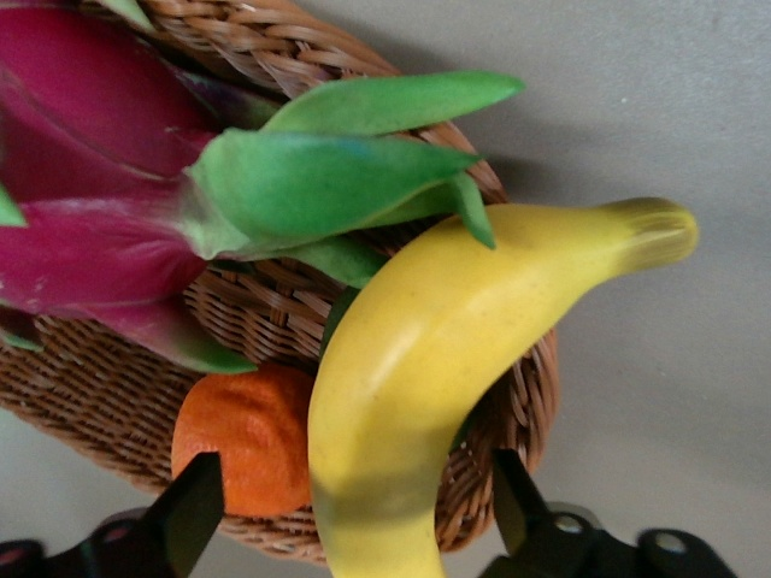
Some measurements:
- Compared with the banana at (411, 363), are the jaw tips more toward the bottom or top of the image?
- Bottom
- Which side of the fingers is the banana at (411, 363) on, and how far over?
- Right by 1.6 cm
